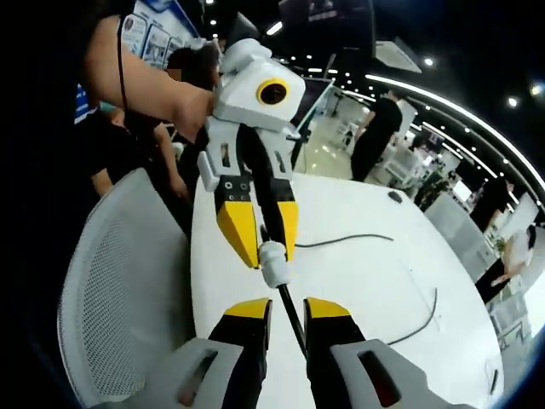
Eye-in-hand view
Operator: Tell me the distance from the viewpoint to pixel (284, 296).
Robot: The depth is 11.9 centimeters.
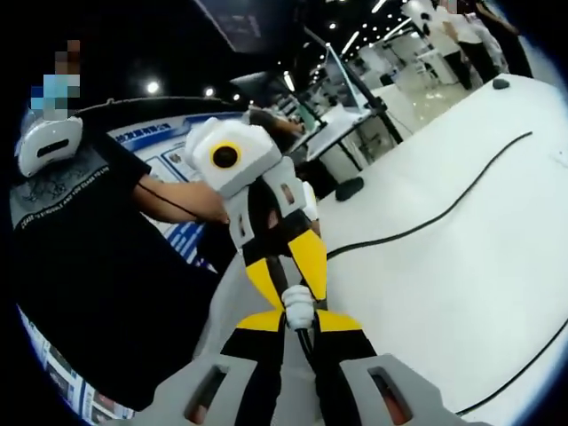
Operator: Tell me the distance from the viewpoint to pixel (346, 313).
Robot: The depth is 26.8 centimeters.
